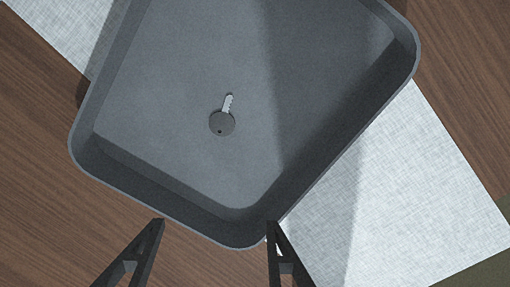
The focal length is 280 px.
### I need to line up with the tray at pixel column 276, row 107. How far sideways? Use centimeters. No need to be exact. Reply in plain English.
About 4 cm to the right, I think.

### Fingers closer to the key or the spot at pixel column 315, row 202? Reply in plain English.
The key is nearer.

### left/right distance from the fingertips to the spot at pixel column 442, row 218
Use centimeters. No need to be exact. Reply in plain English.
About 24 cm to the right, I think.

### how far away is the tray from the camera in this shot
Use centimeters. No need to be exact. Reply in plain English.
Roughly 29 cm from the viewpoint.

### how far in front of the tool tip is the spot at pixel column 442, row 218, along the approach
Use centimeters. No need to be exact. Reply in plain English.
Approx. 16 cm.

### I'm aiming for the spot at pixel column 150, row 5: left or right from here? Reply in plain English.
Left, I think.

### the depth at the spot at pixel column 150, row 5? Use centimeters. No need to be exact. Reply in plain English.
25 cm from the camera.

